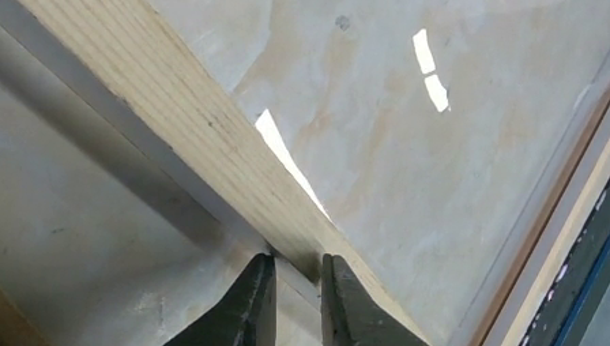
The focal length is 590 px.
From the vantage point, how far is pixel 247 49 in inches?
5.55

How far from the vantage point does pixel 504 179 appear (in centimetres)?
27.9

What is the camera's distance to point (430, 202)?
9.10 inches

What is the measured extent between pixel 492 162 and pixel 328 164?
115 millimetres

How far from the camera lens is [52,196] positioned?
0.376ft

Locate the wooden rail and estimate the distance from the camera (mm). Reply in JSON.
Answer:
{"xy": [81, 17], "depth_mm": 101}

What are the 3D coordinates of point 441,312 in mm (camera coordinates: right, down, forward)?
(63, 64, 269)

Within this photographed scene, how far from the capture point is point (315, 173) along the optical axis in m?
0.173

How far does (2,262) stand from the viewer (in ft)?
0.363

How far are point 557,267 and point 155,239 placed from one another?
12.88 inches

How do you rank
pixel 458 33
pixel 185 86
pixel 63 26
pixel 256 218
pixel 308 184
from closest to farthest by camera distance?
pixel 63 26 → pixel 185 86 → pixel 256 218 → pixel 308 184 → pixel 458 33

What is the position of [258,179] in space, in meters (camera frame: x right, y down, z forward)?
(-0.011, 0.001, 0.138)

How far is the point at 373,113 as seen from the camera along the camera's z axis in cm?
18.6

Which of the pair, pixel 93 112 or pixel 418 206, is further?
pixel 418 206

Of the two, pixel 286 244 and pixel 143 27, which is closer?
pixel 143 27

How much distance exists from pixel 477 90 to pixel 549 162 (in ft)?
0.352

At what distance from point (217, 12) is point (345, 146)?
0.064 metres

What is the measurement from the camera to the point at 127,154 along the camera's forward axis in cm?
12.5
